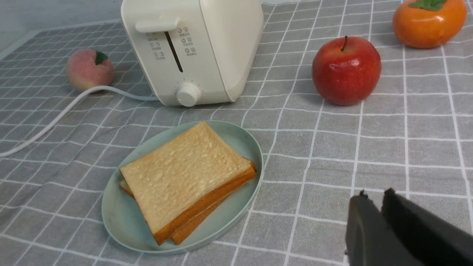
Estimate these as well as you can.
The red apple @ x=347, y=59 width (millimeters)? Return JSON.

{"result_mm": 78}

